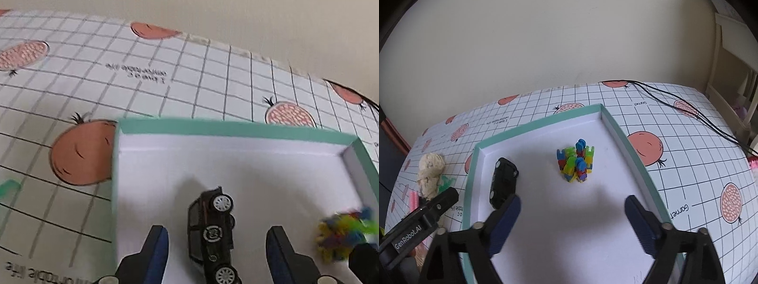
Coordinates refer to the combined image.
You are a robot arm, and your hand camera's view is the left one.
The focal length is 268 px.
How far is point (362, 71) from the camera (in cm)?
38.4
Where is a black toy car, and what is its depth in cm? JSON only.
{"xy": [214, 248], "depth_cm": 14.2}
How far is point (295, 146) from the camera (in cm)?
23.8
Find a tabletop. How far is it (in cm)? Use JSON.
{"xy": [173, 84], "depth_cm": 26.1}
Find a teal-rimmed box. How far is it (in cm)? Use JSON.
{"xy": [238, 129], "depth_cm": 21.3}
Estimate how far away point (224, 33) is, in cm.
35.6
